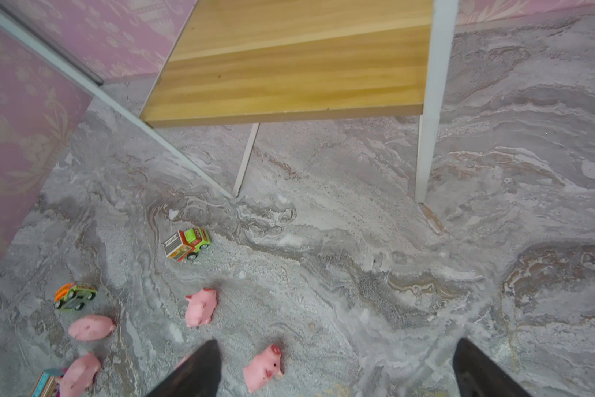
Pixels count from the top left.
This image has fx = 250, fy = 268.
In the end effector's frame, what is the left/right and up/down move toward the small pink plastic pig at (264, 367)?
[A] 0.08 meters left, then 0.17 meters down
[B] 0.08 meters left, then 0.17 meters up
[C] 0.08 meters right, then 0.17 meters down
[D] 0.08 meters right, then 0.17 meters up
A
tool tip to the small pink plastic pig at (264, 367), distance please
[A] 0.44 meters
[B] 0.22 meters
B
